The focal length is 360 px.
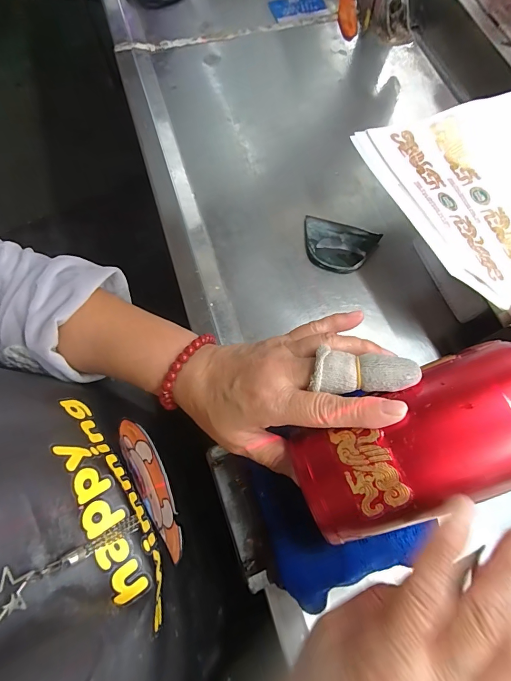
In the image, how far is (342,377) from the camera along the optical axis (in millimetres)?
223

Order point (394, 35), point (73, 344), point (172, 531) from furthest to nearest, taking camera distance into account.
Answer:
point (394, 35) → point (172, 531) → point (73, 344)

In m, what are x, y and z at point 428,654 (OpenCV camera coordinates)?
(0.074, 0.133, 0.155)

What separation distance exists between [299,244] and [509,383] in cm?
24.2

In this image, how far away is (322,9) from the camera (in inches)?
21.04

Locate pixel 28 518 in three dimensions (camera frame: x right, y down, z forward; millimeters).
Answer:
(-105, 83, 174)

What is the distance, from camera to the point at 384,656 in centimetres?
15.5

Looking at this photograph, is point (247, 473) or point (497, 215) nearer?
point (247, 473)

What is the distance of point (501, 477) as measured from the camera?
211mm

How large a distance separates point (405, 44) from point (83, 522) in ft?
2.250

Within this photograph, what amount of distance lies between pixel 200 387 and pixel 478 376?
0.591 ft

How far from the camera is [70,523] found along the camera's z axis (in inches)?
7.65

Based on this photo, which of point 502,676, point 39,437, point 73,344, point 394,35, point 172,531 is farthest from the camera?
point 394,35

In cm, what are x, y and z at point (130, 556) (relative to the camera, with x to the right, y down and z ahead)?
(-6.9, 12.0, 20.7)

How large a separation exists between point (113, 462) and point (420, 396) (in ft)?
0.655

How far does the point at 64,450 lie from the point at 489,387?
25.3 cm

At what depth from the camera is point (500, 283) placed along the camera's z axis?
0.306 metres

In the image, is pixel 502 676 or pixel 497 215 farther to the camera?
pixel 497 215

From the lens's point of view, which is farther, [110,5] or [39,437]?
[110,5]

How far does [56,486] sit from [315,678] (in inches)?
6.05

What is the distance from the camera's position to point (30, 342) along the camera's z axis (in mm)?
270

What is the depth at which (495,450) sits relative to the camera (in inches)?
8.31

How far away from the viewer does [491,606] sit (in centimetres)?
16.4
